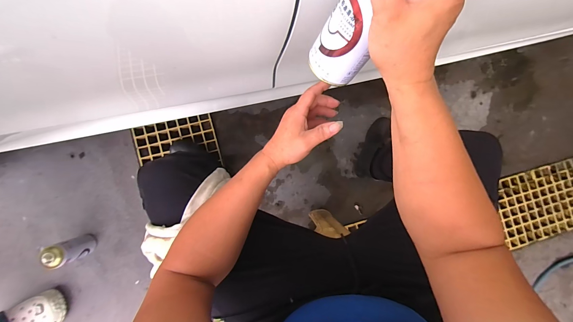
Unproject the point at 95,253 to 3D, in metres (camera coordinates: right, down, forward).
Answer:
(-0.587, 0.285, 0.834)

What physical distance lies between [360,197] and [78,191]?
921 millimetres

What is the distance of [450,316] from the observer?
0.279 metres

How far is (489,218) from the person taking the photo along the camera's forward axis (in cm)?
29.3

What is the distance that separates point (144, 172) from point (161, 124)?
53.4cm

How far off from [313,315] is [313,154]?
66.9 centimetres

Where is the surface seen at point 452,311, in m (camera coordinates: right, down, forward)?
(0.170, 0.154, 0.278)

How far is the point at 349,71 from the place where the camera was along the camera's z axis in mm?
321

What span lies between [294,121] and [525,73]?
1.260m

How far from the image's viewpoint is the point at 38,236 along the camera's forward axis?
789 millimetres

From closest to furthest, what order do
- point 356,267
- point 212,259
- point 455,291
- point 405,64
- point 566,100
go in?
point 405,64 → point 455,291 → point 212,259 → point 356,267 → point 566,100

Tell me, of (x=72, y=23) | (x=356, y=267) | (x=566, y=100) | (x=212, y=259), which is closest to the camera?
(x=212, y=259)

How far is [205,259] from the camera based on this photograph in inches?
14.75

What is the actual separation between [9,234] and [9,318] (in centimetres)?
22.7

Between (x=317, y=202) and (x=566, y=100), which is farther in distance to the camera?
(x=566, y=100)

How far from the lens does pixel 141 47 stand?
599mm

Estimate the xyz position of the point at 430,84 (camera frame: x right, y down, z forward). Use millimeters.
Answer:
(141, -75, 266)

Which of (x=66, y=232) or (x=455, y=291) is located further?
(x=66, y=232)

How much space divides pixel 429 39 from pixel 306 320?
0.362 meters

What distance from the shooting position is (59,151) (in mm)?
832

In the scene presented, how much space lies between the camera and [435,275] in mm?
323

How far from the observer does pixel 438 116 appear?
0.271 metres

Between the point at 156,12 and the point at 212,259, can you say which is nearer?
the point at 212,259
